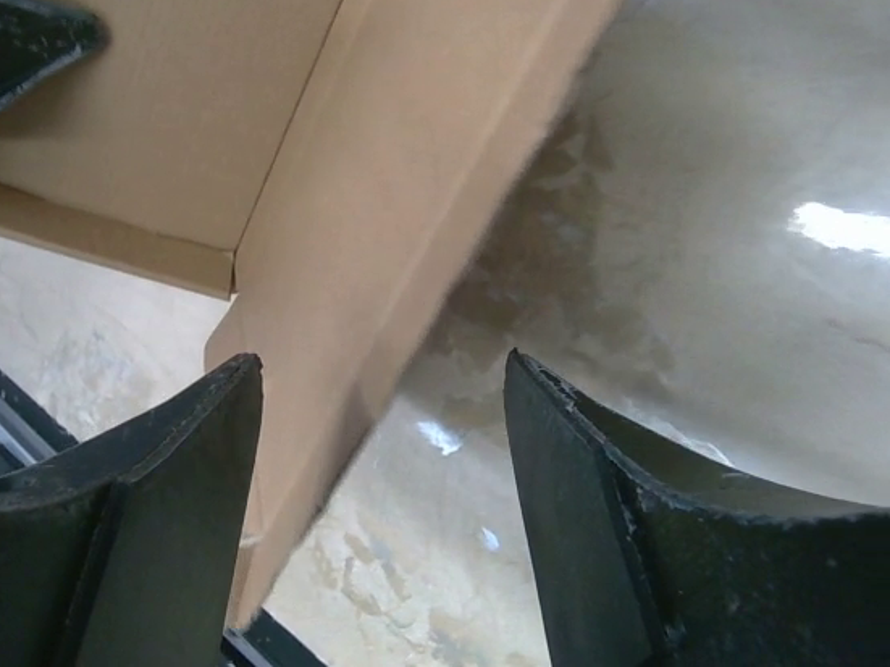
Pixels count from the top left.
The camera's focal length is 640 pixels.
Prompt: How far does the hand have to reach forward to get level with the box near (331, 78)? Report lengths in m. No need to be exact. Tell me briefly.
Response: Roughly 0.14m.

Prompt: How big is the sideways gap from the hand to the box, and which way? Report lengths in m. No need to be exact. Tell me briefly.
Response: It's 0.02m to the left.

